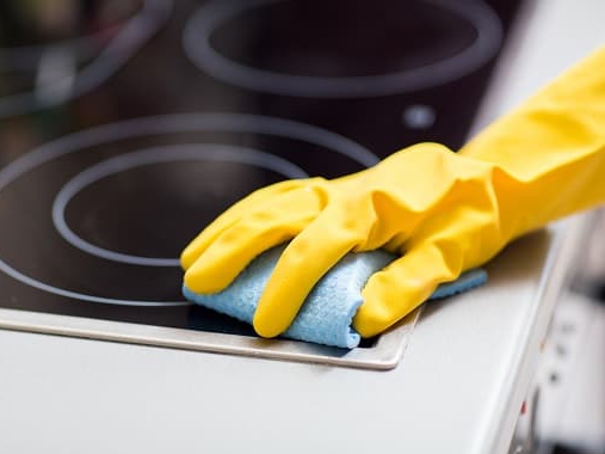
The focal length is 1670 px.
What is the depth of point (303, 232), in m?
0.962
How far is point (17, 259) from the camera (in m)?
1.061
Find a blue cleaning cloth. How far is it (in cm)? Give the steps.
Position in the image: (321, 300)
Edges: (190, 300), (486, 278)
Apparent size = √((486 - 190)² + (300 - 278)²) = 297 px
True size ≈ 17.0 cm
Depth = focal length · true size / apparent size = 1670 · 17.0 / 297 = 95.6 cm
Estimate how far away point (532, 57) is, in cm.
126.2
